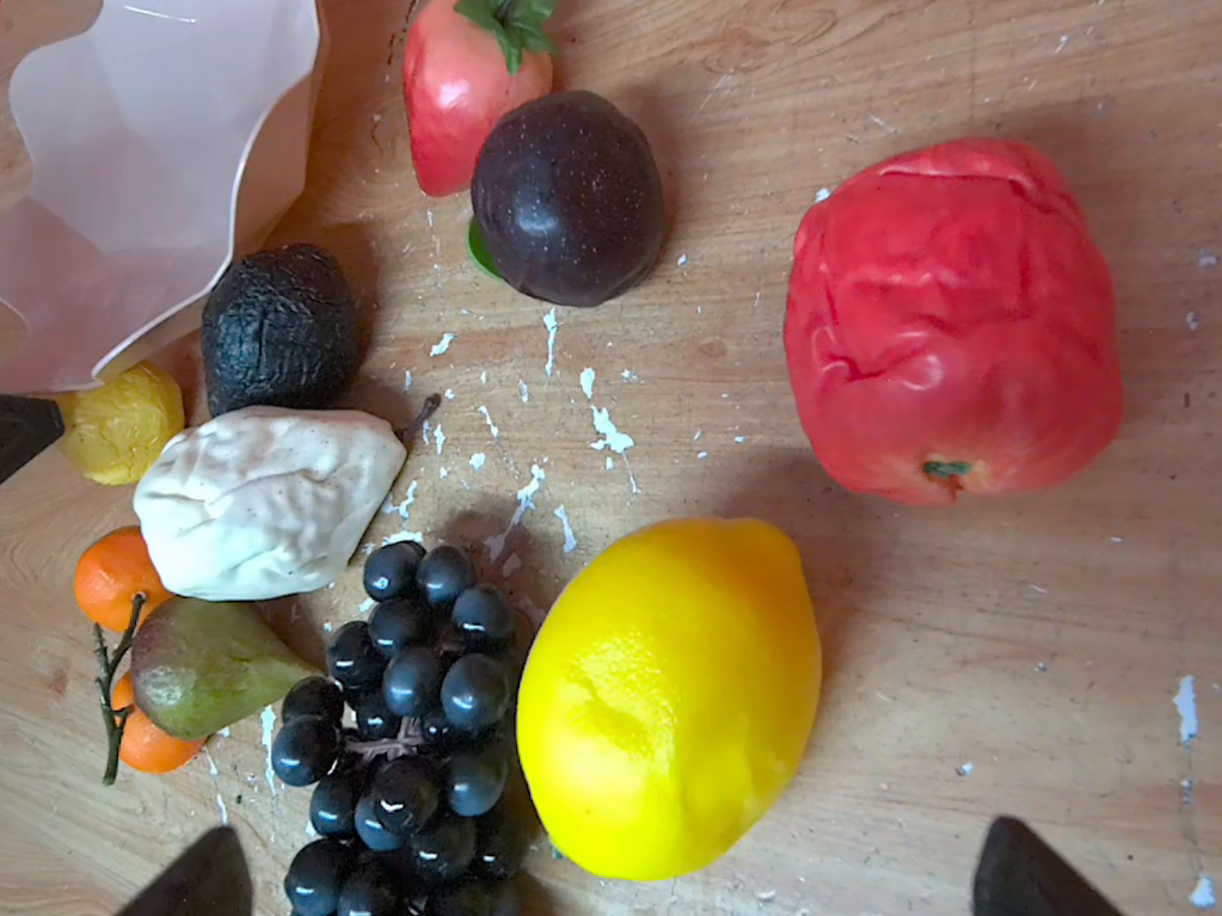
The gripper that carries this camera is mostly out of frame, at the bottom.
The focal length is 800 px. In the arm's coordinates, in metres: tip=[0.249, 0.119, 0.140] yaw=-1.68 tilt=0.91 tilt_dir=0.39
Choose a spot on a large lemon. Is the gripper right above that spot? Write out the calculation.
Large lemon: pixel (677, 662)
Where the gripper would land: (894, 769)
Gap right in the image ≈ -0.030 m
Gap up in the image ≈ 0.023 m
Image right, in the arm's axes = (cos(yaw), sin(yaw)) = (cos(-1.68), sin(-1.68)) = (-0.109, -0.994)
Image up, in the arm's axes = (-sin(yaw), cos(yaw)) = (0.994, -0.109)
Move = gap right × image right + gap up × image up = -0.030 × (-0.109, -0.994) + 0.023 × (0.994, -0.109) = (0.026, 0.027) m
New position = tip + move = (0.249, 0.119) + (0.026, 0.027) = (0.275, 0.146) m
Distance to move = √(0.026² + 0.027²) = 0.037 m
Lined up (within 0.02 m)? 0.037 ≥ 0.02, so no
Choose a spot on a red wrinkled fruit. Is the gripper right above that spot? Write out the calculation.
Red wrinkled fruit: pixel (947, 299)
Where the gripper would land: (894, 769)
Gap right in the image ≈ 0.034 m
Gap up in the image ≈ 0.084 m
Image right, in the arm's axes = (cos(yaw), sin(yaw)) = (cos(-1.68), sin(-1.68)) = (-0.109, -0.994)
Image up, in the arm's axes = (-sin(yaw), cos(yaw)) = (0.994, -0.109)
Move = gap right × image right + gap up × image up = 0.034 × (-0.109, -0.994) + 0.084 × (0.994, -0.109) = (0.080, -0.043) m
New position = tip + move = (0.249, 0.119) + (0.080, -0.043) = (0.329, 0.076) m
Distance to move = √(0.080² + (-0.043)²) = 0.091 m
Lined up (within 0.02 m)? 0.091 ≥ 0.02, so no
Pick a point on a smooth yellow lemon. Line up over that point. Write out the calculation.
Smooth yellow lemon: pixel (120, 418)
Where the gripper would land: (894, 769)
Gap right in the image ≈ -0.322 m
Gap up in the image ≈ 0.122 m
Image right, in the arm's axes = (cos(yaw), sin(yaw)) = (cos(-1.68), sin(-1.68)) = (-0.109, -0.994)
Image up, in the arm's axes = (-sin(yaw), cos(yaw)) = (0.994, -0.109)
Move = gap right × image right + gap up × image up = -0.322 × (-0.109, -0.994) + 0.122 × (0.994, -0.109) = (0.156, 0.307) m
New position = tip + move = (0.249, 0.119) + (0.156, 0.307) = (0.405, 0.426) m
Distance to move = √(0.156² + 0.307²) = 0.344 m
Lined up to begin with (within 0.02 m)? 0.344 ≥ 0.02, so no
